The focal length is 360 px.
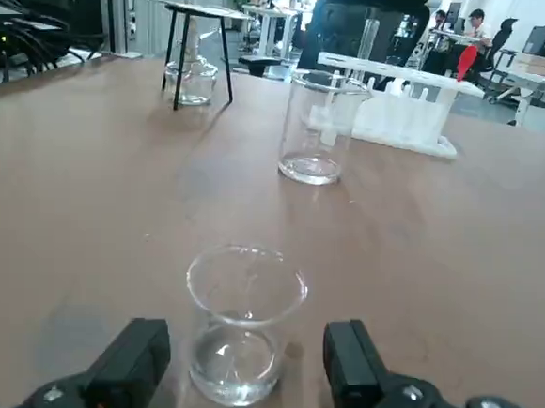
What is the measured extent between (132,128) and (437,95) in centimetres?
39.8

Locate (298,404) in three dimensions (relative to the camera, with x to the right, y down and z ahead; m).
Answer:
(0.012, 0.095, 0.168)

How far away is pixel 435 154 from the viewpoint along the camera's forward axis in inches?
20.48

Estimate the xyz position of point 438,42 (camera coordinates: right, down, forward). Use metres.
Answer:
(2.623, -2.558, 5.765)

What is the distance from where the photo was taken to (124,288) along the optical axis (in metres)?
0.213

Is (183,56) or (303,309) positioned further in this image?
(183,56)

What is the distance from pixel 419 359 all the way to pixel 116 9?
818mm

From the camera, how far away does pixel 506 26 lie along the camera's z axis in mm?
5082

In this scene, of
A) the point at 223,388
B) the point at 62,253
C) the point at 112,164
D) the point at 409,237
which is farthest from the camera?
the point at 112,164

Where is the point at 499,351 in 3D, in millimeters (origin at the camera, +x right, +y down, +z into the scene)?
(137, 89, 216)

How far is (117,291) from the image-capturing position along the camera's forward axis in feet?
0.690

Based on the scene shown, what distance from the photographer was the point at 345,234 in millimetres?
302

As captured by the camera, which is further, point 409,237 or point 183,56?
point 183,56

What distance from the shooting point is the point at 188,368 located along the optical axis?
17.5 centimetres

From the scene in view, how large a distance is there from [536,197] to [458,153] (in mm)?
134

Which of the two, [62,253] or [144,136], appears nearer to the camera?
[62,253]

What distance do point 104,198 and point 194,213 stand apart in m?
0.073

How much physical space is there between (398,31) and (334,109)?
1.246m

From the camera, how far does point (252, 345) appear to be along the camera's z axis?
0.629 feet

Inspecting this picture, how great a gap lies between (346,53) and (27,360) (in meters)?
1.554

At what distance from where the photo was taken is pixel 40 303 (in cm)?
19.5

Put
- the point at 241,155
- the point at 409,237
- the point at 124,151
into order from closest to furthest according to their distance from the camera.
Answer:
the point at 409,237 < the point at 124,151 < the point at 241,155

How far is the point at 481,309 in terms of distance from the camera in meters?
0.246
